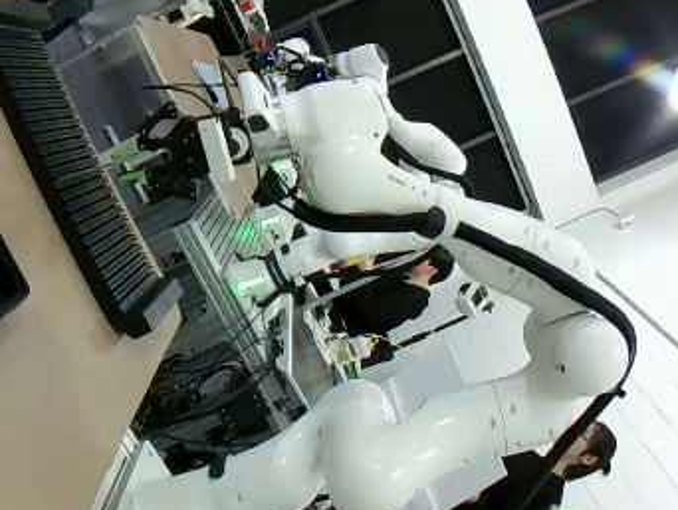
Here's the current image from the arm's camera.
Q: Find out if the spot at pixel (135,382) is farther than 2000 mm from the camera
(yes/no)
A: no
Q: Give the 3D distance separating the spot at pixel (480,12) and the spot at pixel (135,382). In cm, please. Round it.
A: I get 442 cm.
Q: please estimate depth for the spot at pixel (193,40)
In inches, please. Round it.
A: That's 95 in.
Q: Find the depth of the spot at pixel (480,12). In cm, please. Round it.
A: That's 470 cm.
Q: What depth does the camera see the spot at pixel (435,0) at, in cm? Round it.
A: The camera is 478 cm from the spot at pixel (435,0).
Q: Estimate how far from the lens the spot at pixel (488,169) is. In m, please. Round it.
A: About 5.10 m from the camera.
